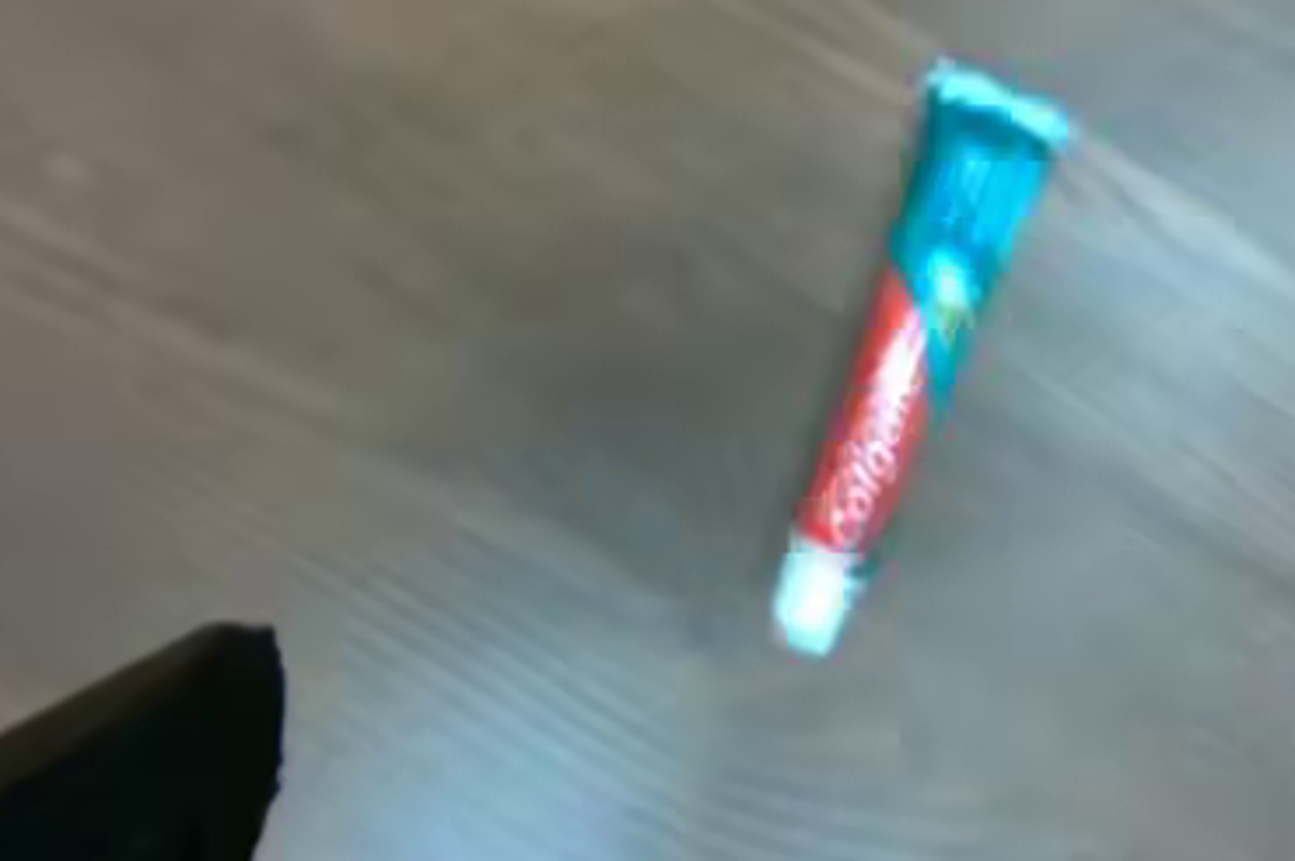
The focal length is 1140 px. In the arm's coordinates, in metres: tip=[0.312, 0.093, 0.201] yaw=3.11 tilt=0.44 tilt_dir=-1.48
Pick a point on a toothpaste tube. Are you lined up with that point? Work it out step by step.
Toothpaste tube: pixel (901, 355)
Where the gripper would land: (831, 407)
Gap right in the picture ≈ 0.018 m
Gap up in the picture ≈ 0.015 m
Picture right, in the arm's axes = (cos(yaw), sin(yaw)) = (cos(3.11), sin(3.11)) = (-1.000, 0.032)
Picture up, in the arm's axes = (-sin(yaw), cos(yaw)) = (-0.032, -1.000)
Move = gap right × picture right + gap up × picture up = 0.018 × (-1.000, 0.032) + 0.015 × (-0.032, -1.000) = (-0.018, -0.014) m
Goal = tip + move = (0.312, 0.093) + (-0.018, -0.014) = (0.294, 0.079) m
Length of the move = √((-0.018)² + (-0.014)²) = 0.023 m
Lined up (within 0.02 m)? 0.023 ≥ 0.02, so no
